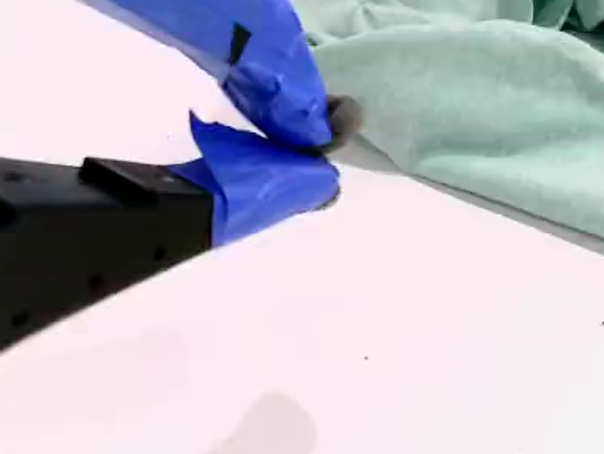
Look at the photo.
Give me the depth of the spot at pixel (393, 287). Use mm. 123 mm
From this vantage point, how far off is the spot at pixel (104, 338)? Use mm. 127 mm
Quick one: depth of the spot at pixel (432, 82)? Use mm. 142 mm
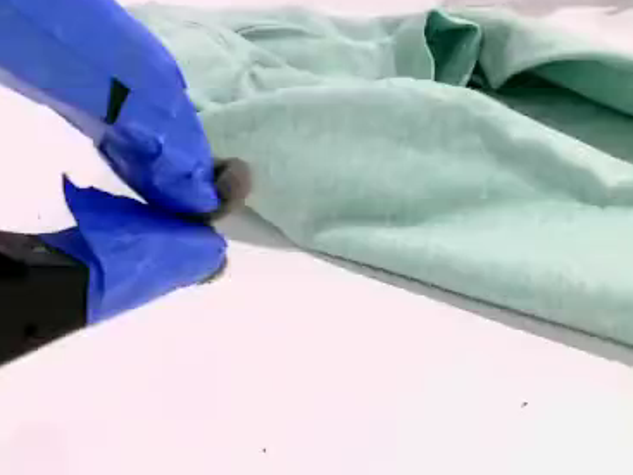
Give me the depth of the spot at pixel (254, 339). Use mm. 128 mm
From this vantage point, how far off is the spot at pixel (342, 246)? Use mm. 144 mm
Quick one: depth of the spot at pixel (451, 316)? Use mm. 129 mm
